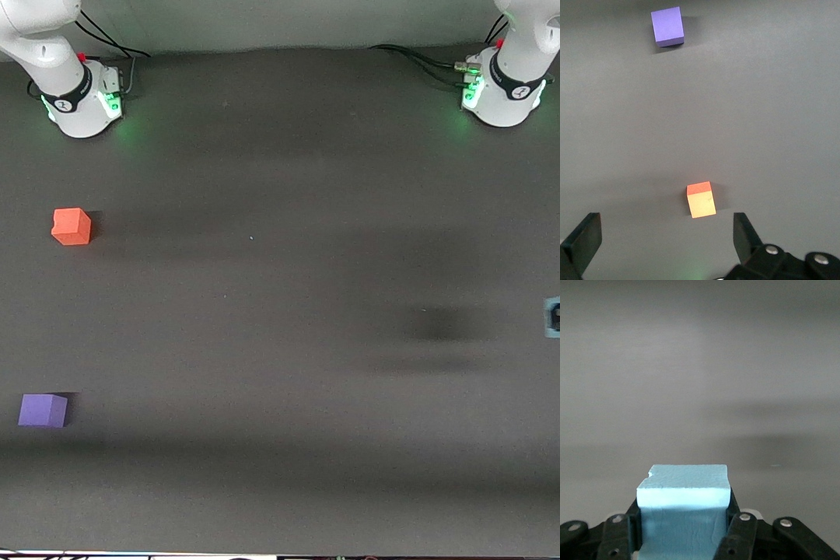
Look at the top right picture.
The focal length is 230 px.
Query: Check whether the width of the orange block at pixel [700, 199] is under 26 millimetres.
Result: No
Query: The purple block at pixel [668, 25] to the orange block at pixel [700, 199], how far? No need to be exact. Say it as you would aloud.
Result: Four hundred one millimetres
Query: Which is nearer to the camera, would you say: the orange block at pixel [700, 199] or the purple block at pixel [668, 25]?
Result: The purple block
